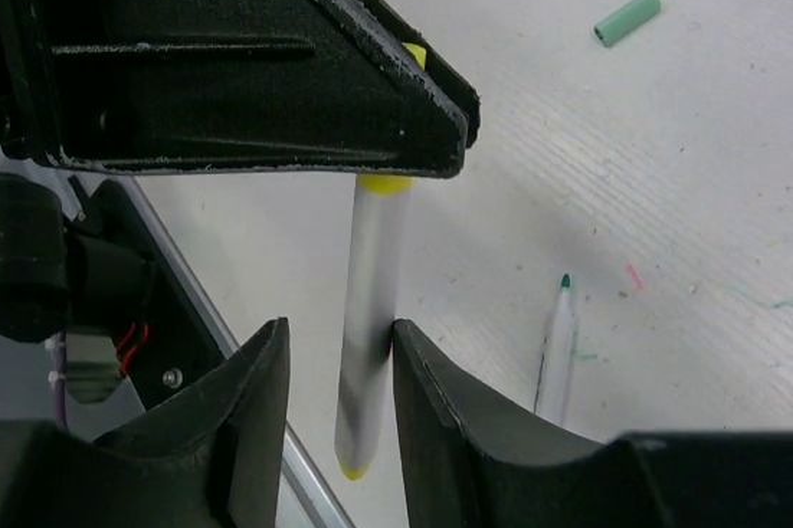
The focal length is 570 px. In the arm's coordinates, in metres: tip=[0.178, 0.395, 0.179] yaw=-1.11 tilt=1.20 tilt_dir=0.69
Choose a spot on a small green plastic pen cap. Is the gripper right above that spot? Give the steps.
Small green plastic pen cap: at (644, 6)
Going straight down, the gripper lands at: (508, 349)
Offset right in the picture ≈ 0.083 m
Offset up in the picture ≈ 0.167 m
Picture right, in the arm's axes = (cos(yaw), sin(yaw)) = (cos(-1.11), sin(-1.11)) = (0.445, -0.896)
Picture up, in the arm's axes = (-sin(yaw), cos(yaw)) = (0.896, 0.445)
Move = offset right × picture right + offset up × picture up = 0.083 × (0.445, -0.896) + 0.167 × (0.896, 0.445) = (0.187, 0.000) m
Goal = tip + move = (0.178, 0.395) + (0.187, 0.000) = (0.365, 0.395) m
Length of the move = √(0.187² + 0.000²) = 0.187 m
Lined up (within 0.02 m)? 0.187 ≥ 0.02, so no
